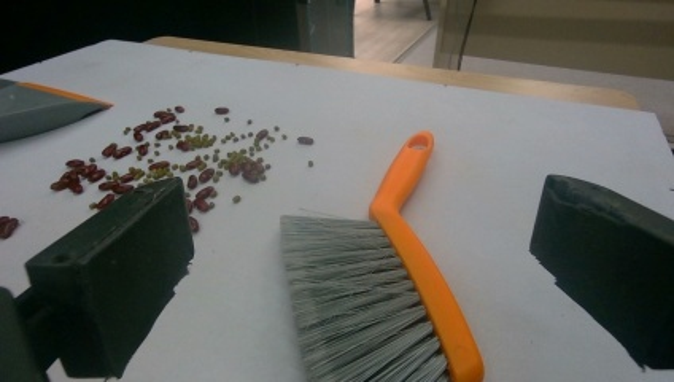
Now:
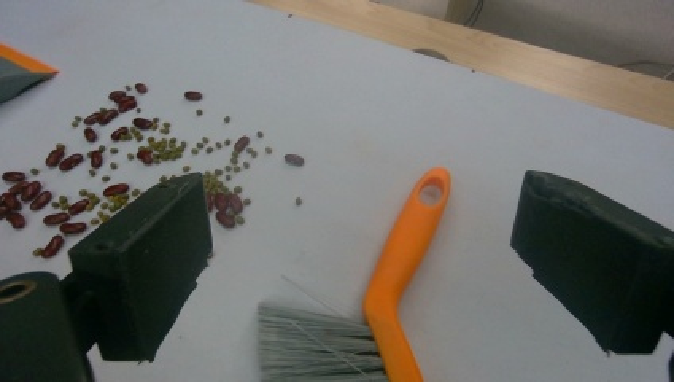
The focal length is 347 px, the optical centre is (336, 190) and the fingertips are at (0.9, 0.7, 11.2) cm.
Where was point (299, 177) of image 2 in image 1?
[310, 150]
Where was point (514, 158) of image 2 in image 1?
[485, 129]
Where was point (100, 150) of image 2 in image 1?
[146, 144]
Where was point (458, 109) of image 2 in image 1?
[436, 105]
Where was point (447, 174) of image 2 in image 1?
[430, 134]
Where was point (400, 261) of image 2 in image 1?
[398, 180]
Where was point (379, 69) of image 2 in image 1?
[370, 88]
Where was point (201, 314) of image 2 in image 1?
[229, 235]
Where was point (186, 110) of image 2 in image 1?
[216, 119]
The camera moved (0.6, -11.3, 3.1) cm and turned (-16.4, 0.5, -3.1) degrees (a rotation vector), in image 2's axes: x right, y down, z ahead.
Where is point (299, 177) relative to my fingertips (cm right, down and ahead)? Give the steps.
Match in image 1: (310, 150)
Lens distortion: small
Without the rotation = (310, 150) rotated by (16.4, -0.5, 3.1) degrees = (310, 41)
Shift in y = 41 - 177 = -136 px
Pixels from centre = 41 - 190 = -149 px
Depth = (focal length * move down - pixels from centre * move ahead) / shift = (347 * (-11.3) - (-149) * 3.1) / (-136) = (-3921.1 - (-461.9)) / (-136) = -3459.2 / (-136) = 25.4 cm
Right of the camera = (x - centre x) * depth / focal length = (299 - 336) * 25.4 / 347 = -2.7 cm
Down from the camera = (y - centre y) * depth / focal length = (177 - 190) * 25.4 / 347 = -1.0 cm
From the fingertips = (right, down, depth) - fingertips = (-2.7, -1.0, 25.4) - (0.9, 0.7, 11.2) = (-3.6, -1.7, 14.2) cm
Would the fingertips close on that exact spot? no
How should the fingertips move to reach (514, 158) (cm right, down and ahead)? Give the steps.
Match in image 1: (485, 129)
Lens distortion: small
Without the rotation = (485, 129) rotated by (16.4, -0.5, 3.1) degrees = (502, 28)
Shift in y = 28 - 158 = -130 px
Pixels from centre = 28 - 190 = -162 px
Depth = (focal length * move down - pixels from centre * move ahead) / shift = (347 * (-11.3) - (-162) * 3.1) / (-130) = (-3921.1 - (-502.2)) / (-130) = -3418.9 / (-130) = 26.3 cm
Right of the camera = (x - centre x) * depth / focal length = (514 - 336) * 26.3 / 347 = 13.5 cm
Down from the camera = (y - centre y) * depth / focal length = (158 - 190) * 26.3 / 347 = -2.4 cm
From the fingertips = (right, down, depth) - fingertips = (13.5, -2.4, 26.3) - (0.9, 0.7, 11.2) = (12.6, -3.1, 15.1) cm
Would the fingertips close on that exact spot? no
